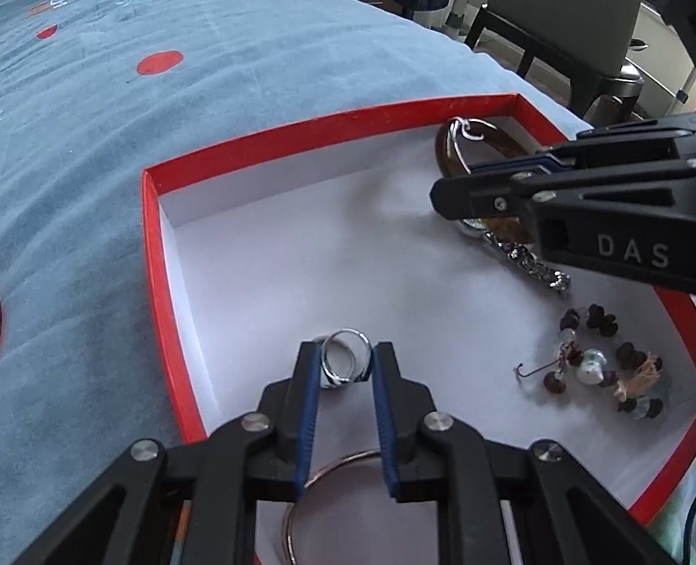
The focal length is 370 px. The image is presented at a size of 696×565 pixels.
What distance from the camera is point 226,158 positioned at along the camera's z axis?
141 millimetres

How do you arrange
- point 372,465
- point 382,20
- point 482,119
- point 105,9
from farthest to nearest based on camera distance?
point 105,9 → point 382,20 → point 482,119 → point 372,465

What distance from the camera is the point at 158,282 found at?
0.107 meters

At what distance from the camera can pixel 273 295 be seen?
145 mm

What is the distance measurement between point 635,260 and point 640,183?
0.075ft

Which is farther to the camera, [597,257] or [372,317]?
[372,317]

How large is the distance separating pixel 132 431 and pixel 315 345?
0.250 ft

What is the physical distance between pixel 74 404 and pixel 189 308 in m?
0.065

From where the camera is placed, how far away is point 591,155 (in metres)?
0.117

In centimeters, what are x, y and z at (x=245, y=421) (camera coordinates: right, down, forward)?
(-2.4, 3.3, 7.9)

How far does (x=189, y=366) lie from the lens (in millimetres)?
110

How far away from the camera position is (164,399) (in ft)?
0.381

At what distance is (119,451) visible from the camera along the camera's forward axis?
0.336 ft

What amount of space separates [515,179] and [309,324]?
0.303ft

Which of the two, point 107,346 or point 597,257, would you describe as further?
point 107,346

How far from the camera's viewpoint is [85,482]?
0.303ft

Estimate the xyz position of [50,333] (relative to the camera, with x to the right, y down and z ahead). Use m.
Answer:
(-0.130, 0.025, 0.119)

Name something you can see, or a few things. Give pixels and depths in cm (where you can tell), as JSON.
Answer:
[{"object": "red box", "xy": [156, 237], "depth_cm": 12.0}, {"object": "silver ring", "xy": [347, 358]}]
